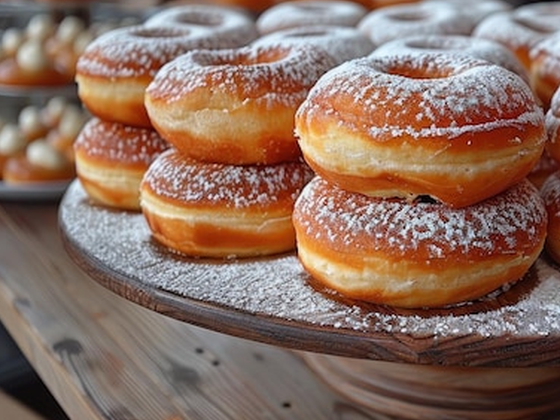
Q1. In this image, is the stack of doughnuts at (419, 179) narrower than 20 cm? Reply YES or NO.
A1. YES.

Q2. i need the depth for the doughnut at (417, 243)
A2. 47.5 cm.

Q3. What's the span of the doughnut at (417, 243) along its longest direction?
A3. 8.9 cm.

